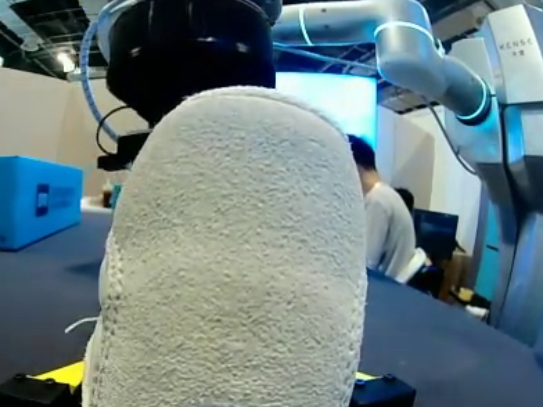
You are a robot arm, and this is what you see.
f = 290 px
Who's farther from the camera here, point column 441, row 198 or point column 172, row 194?
Answer:
point column 441, row 198
In this picture, how far from the camera is the white sneaker near column 225, row 259, in centimetres?
Answer:
5.5
What is the direct line distance between point column 276, row 294 and the white sneaker near column 225, row 259, in centimetres?
Answer:
1.2
Can you tell how far point column 230, row 403 is from the camera, in centimetres?
Answer:
4.4
What distance separates point column 53, row 388 from point column 139, row 230, in centimetres?
Answer:
5.0
How far is point column 276, row 294 from where the picture was taken, in centimetres?
Answer:
5.5
Of the two, point column 139, row 230 and point column 68, row 143, which one is farther back?
Answer:
point column 68, row 143
Give me the range from the camera to point column 53, row 388. Give it in centimetres.
Answer:
4.8
